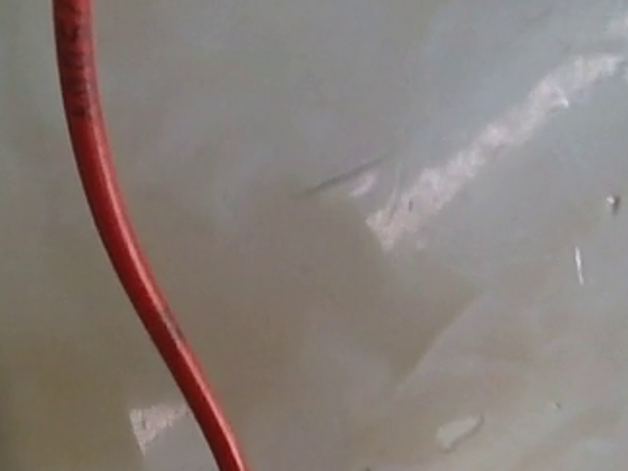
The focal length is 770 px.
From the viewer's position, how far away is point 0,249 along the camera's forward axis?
3.23 inches

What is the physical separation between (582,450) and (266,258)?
57mm

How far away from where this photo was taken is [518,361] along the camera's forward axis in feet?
0.336

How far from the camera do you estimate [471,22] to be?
0.086 meters

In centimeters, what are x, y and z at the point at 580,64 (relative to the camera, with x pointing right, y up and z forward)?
(3.0, 1.9, 9.1)

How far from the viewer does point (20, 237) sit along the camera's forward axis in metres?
0.082

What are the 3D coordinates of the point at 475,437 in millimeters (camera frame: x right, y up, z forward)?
(23, -28, 105)

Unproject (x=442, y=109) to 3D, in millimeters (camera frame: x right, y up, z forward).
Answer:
(14, 14, 89)

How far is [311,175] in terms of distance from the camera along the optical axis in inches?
3.45

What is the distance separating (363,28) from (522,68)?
0.063 ft

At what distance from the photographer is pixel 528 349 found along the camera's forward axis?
102mm

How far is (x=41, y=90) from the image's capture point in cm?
7.8

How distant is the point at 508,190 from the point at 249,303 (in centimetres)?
3.4

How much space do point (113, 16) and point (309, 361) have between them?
0.150ft

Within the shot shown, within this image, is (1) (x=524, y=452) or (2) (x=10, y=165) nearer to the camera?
(2) (x=10, y=165)

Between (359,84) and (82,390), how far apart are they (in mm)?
48

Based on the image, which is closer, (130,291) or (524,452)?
(130,291)

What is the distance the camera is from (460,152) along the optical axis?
3.58 inches

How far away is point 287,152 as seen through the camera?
86mm

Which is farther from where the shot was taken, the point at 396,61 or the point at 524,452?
the point at 524,452

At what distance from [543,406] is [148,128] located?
0.065 metres
